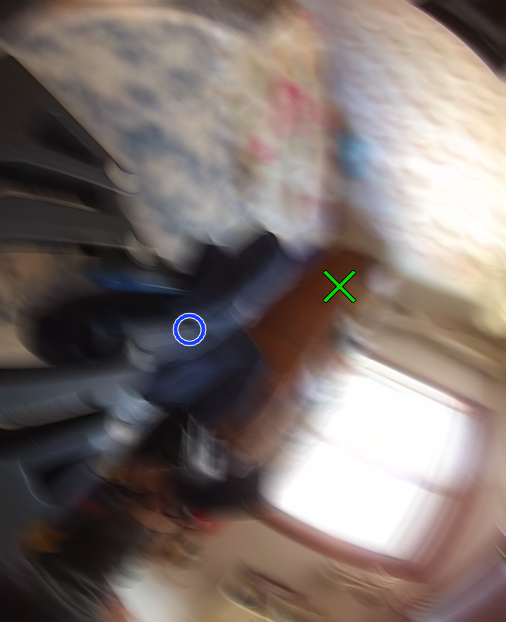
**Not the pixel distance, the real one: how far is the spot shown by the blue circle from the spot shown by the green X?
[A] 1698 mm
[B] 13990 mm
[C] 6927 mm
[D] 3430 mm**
A

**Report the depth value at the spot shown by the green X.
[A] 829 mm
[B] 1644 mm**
B

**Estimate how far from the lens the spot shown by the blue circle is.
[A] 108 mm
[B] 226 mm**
A

